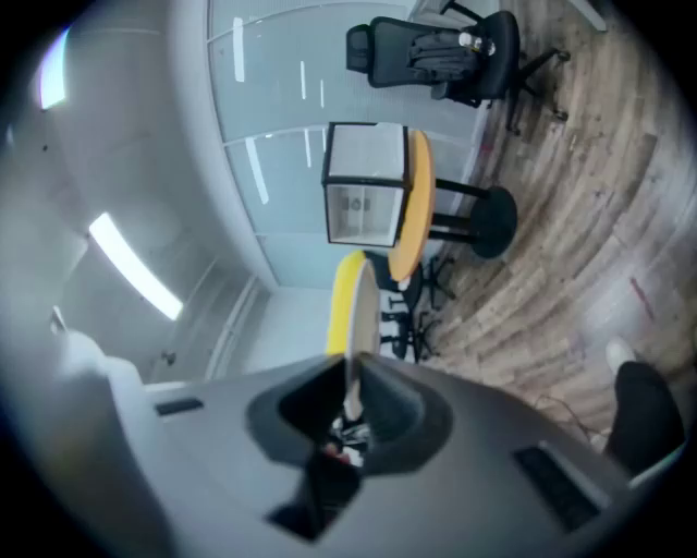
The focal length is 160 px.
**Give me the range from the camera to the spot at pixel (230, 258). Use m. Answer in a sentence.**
It's 2.30 m away.

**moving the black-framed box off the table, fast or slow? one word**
Slow

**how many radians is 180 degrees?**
π, about 3.14 rad

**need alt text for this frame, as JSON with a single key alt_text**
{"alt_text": "Sideways fisheye view from a gripper in an office, showing a black-framed box on an orange table, black office chairs and a wood-look floor."}

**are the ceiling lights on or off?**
The ceiling lights are on.

